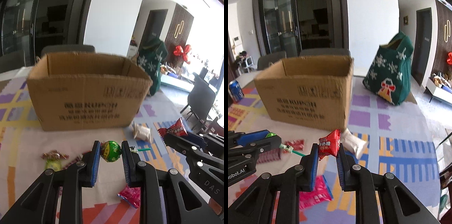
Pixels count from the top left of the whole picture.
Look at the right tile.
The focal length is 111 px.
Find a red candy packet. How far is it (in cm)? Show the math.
Position in the image: (330, 144)
Opposite edges: (318, 144), (339, 144)
Size in the image = 339 - 318 = 21 px
Actual size: about 2.1 cm
Distance = focal length * actual size / size in the image = 111 * 2.1 / 21 = 11.1 cm
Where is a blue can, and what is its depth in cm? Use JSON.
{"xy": [236, 91], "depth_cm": 41.5}
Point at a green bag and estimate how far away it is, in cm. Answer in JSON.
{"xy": [390, 77], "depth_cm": 29.4}
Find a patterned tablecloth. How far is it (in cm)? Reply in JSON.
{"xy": [388, 136], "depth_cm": 25.6}
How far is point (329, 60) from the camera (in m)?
0.287
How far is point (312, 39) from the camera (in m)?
2.865
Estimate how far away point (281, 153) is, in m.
0.243
